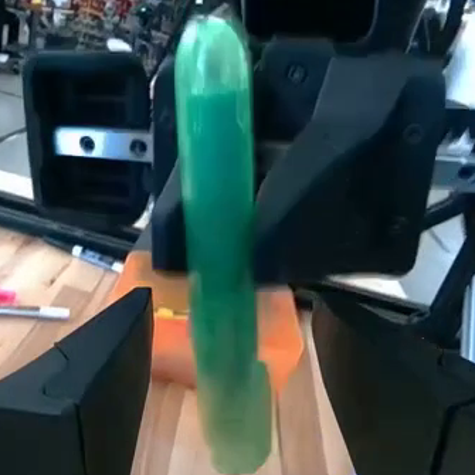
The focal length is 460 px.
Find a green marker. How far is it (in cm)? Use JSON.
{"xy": [214, 111], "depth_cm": 6.1}
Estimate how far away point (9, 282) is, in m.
0.518
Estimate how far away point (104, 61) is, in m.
0.152
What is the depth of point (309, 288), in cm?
63.7
